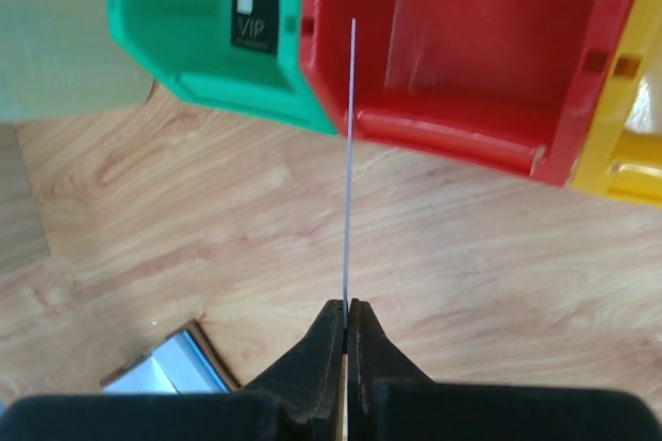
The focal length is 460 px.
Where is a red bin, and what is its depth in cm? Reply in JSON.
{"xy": [483, 69], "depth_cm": 23.3}
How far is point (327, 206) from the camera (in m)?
0.315
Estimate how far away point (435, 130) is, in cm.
21.6
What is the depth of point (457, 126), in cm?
21.2
